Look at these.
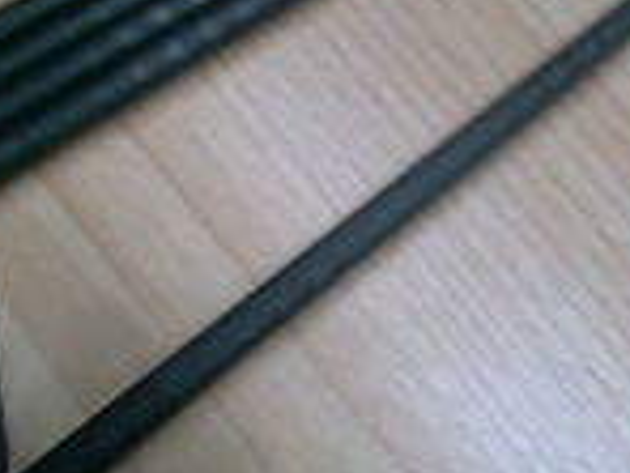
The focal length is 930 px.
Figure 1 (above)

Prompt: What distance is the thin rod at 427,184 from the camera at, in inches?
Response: The thin rod at 427,184 sits about 4.2 inches away.

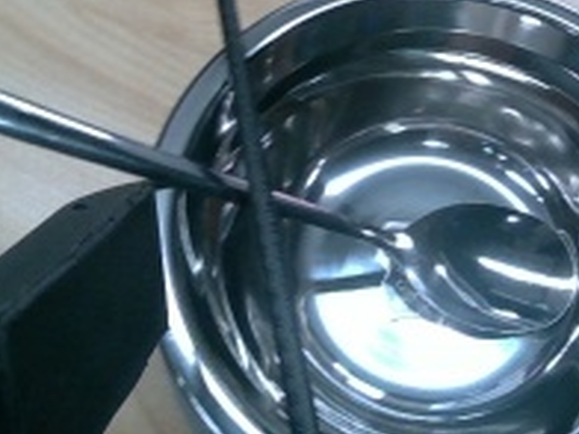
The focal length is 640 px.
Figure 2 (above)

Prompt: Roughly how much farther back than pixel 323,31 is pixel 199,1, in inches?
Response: Depth difference is 2.6 inches.

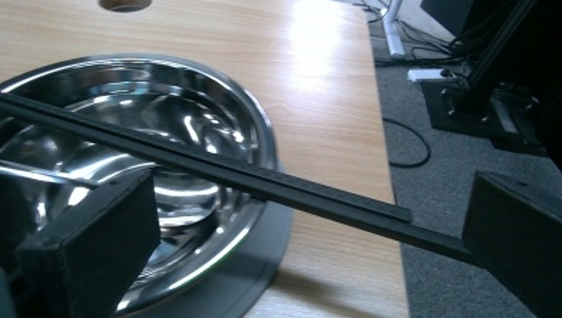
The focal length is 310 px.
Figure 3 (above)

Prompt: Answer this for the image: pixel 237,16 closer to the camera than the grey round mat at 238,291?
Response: no

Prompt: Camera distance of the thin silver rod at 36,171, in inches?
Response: Roughly 5.4 inches.

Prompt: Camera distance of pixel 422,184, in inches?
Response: It's roughly 40.6 inches from the lens.

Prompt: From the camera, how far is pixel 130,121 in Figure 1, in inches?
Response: Its depth is about 4.4 inches.

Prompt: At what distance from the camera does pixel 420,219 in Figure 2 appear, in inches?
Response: Somewhere near 6.9 inches.

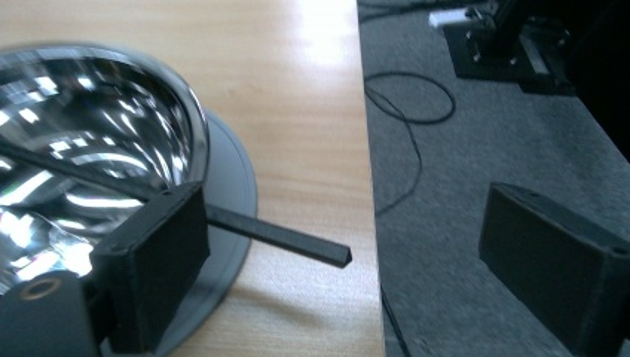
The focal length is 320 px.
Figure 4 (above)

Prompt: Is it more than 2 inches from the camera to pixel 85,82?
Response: yes

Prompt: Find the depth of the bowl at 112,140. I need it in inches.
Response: It's roughly 6.5 inches from the lens.

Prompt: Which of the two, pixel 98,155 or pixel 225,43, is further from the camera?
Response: pixel 225,43

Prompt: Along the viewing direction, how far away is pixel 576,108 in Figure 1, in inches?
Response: Looks like 4.3 inches.

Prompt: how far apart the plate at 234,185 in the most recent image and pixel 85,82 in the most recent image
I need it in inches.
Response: It comes to 3.4 inches.

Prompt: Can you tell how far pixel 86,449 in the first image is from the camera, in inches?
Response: Around 3.8 inches.

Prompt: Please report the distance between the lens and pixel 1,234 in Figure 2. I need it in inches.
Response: Maybe 7.9 inches.

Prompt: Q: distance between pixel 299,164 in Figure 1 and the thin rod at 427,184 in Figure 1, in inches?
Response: roughly 0.6 inches

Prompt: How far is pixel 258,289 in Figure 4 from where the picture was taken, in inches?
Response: Approximately 5.7 inches.

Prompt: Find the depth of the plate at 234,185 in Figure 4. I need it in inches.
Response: It's about 6.6 inches away.

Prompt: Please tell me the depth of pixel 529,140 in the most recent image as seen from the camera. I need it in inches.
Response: The camera is 40.6 inches from pixel 529,140 in the most recent image.

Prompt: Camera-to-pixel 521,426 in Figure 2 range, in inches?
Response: Estimated at 5.8 inches.

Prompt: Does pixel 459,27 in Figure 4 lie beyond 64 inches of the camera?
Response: no

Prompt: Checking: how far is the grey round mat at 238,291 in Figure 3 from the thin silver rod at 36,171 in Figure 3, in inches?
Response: approx 4.1 inches

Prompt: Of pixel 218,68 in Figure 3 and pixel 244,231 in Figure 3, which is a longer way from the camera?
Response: Pixel 218,68 in Figure 3, I'd say.

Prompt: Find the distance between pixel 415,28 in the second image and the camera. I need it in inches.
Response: Estimated at 6.8 inches.

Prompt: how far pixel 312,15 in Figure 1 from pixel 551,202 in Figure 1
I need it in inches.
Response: About 1.5 inches apart.

